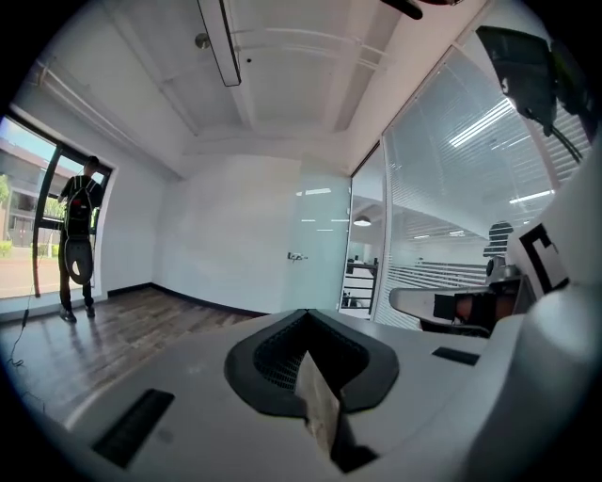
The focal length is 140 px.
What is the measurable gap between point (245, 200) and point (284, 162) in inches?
34.14

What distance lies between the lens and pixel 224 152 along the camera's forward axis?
2.067 metres

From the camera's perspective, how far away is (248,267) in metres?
1.957

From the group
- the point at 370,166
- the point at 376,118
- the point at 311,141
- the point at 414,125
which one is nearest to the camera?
the point at 414,125

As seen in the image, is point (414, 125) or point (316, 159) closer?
point (414, 125)

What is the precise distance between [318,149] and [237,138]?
1.482 meters

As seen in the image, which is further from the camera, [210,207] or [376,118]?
[210,207]

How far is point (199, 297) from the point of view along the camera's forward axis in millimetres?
1852

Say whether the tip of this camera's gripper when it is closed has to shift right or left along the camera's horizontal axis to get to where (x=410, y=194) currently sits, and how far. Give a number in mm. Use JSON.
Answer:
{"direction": "right", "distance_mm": 751}

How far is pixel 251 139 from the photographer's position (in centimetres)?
214.8

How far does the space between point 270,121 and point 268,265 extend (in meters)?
2.641

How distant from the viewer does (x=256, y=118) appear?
6.901 ft

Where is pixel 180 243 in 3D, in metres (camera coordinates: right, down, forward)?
(-1.984, 0.052, 1.878)

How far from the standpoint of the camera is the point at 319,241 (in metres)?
1.797

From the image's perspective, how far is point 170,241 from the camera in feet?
6.111

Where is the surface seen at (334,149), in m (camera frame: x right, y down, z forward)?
(0.560, -1.630, 2.261)

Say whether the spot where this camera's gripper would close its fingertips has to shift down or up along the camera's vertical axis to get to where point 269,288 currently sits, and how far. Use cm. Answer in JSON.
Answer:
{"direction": "down", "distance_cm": 64.5}

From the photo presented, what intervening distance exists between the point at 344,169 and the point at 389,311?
1.993m

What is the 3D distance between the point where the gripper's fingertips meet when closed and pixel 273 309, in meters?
2.112

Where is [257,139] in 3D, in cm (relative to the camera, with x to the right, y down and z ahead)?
(-81.3, -178.7, 215.7)

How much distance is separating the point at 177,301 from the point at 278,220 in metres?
2.071

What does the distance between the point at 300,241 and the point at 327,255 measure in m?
0.438

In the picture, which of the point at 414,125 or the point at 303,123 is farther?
the point at 303,123

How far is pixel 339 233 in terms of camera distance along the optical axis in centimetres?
194.4

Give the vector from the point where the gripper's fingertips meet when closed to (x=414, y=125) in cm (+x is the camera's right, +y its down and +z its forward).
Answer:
(82.7, -91.4, 61.6)

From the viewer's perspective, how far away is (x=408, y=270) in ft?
2.624

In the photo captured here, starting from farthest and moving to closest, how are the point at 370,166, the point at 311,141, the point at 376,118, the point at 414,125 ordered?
1. the point at 311,141
2. the point at 370,166
3. the point at 376,118
4. the point at 414,125
